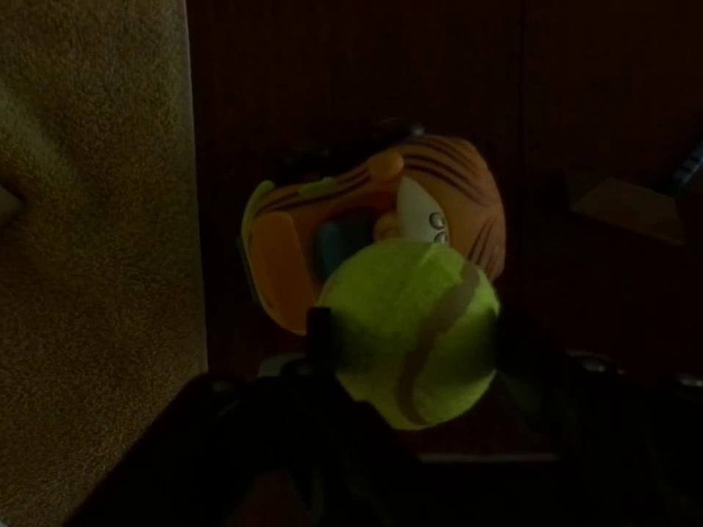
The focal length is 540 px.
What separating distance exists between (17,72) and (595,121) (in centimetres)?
28.3

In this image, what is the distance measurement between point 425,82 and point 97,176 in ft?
0.547

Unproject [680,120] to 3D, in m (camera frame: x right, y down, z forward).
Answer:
(0.173, -0.075, 0.294)

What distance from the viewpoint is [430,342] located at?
16.1 centimetres

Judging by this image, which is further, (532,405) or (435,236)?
(435,236)

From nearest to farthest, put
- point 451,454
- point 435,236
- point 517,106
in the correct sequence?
1. point 435,236
2. point 517,106
3. point 451,454

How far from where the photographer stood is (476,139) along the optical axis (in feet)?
0.919

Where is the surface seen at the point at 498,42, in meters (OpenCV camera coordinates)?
(0.073, -0.111, 0.275)

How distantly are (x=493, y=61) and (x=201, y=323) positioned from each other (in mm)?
198

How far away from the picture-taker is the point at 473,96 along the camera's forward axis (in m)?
0.277

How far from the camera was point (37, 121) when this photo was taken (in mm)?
239

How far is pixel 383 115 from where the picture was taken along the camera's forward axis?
0.272 m

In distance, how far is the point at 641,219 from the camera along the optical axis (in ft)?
0.913

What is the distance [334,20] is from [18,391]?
238mm

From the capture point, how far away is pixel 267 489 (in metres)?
0.291

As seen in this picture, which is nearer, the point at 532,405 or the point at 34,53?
the point at 532,405

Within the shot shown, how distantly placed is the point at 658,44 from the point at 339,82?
0.167m

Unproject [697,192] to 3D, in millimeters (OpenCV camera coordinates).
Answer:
(186, -38, 301)

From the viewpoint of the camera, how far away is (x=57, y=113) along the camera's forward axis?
240 mm

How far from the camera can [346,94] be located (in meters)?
0.267

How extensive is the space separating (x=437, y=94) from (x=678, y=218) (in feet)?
0.452

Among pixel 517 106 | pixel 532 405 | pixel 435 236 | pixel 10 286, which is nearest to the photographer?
pixel 532 405

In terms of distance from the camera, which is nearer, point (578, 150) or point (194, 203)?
point (194, 203)
